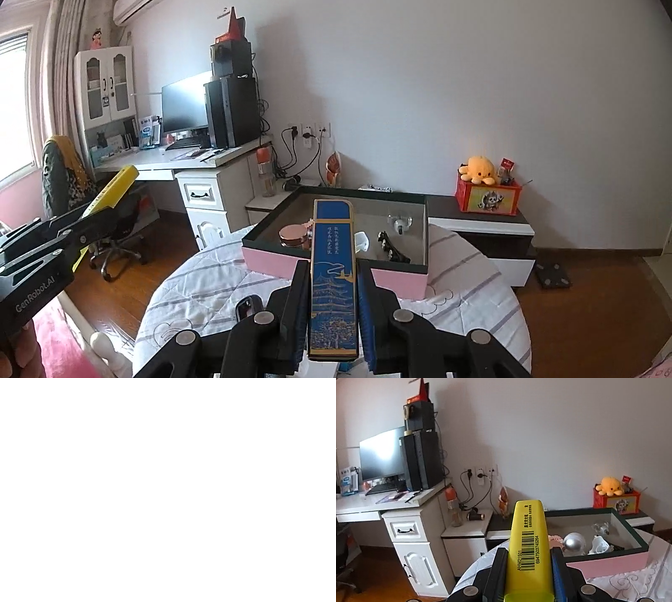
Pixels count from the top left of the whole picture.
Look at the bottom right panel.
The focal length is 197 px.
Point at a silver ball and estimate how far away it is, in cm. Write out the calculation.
Pixel: (574, 541)
Edges: (563, 538), (585, 545)
Apparent span = sqrt((585 - 563)**2 + (545 - 538)**2) = 23 px
Real span ~ 5.0 cm
Distance from the camera = focal length * real span / apparent span = 197 * 5.0 / 23 = 42.8 cm
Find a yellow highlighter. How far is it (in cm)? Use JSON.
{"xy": [530, 548], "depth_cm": 11.0}
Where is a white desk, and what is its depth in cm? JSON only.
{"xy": [404, 523], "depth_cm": 95.4}
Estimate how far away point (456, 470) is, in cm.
140.7
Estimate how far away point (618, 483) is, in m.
1.276
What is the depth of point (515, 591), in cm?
8.9
